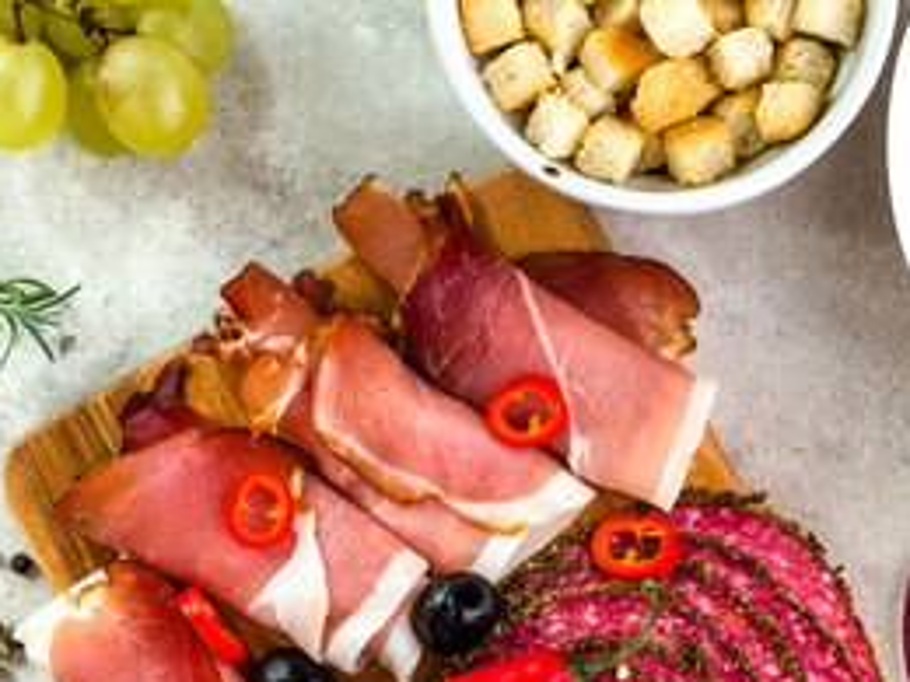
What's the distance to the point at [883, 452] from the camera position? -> 0.626 m.
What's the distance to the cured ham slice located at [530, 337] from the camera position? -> 0.582 m.
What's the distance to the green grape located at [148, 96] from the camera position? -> 0.578 m.
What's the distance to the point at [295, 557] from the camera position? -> 0.581 m.
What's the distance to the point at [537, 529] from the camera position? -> 0.595 m.
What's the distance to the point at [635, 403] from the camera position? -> 0.585 m.
